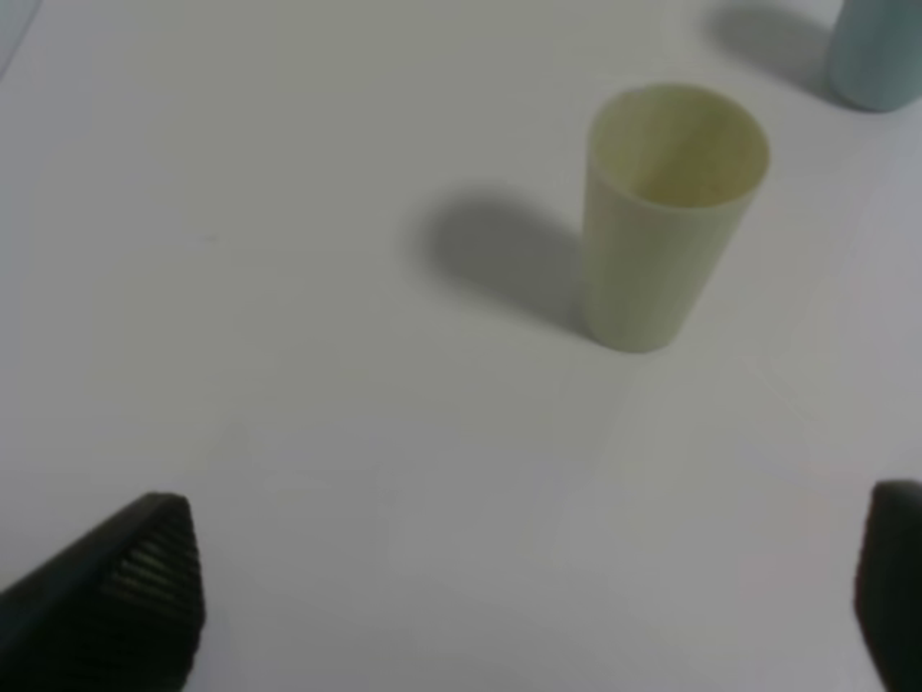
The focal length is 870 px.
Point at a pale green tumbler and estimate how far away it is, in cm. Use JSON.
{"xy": [677, 150], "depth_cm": 31.1}
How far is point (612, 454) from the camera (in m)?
0.34
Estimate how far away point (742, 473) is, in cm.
33.6
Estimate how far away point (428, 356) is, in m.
0.36
